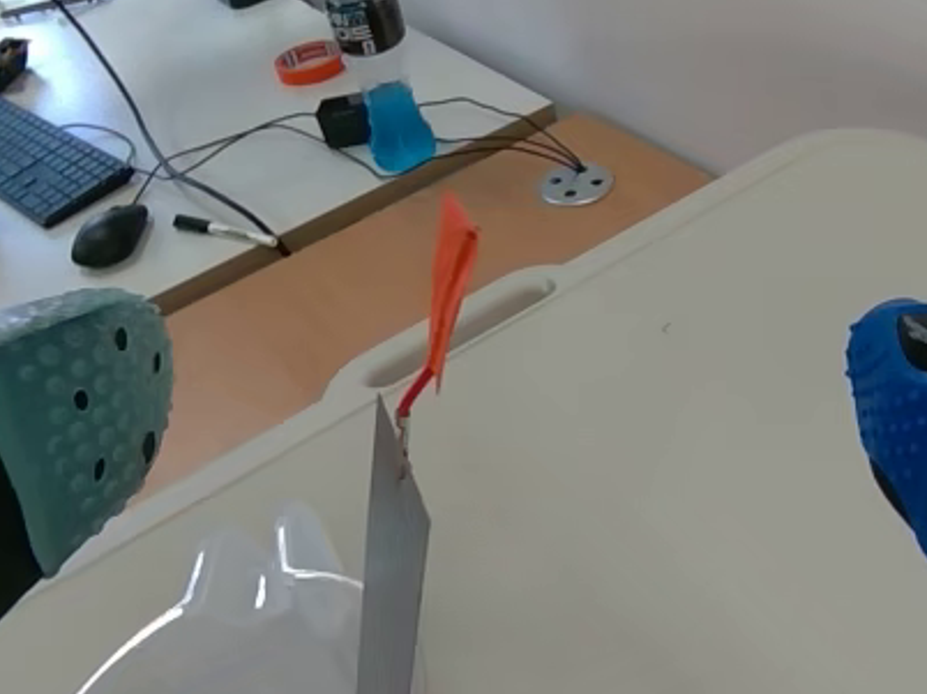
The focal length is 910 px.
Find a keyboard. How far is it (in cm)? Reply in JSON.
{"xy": [28, 162], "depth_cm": 104.6}
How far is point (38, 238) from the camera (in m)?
0.938
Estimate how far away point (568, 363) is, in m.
0.397
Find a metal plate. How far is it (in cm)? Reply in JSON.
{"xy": [566, 187], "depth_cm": 89.8}
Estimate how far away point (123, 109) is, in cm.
114.9
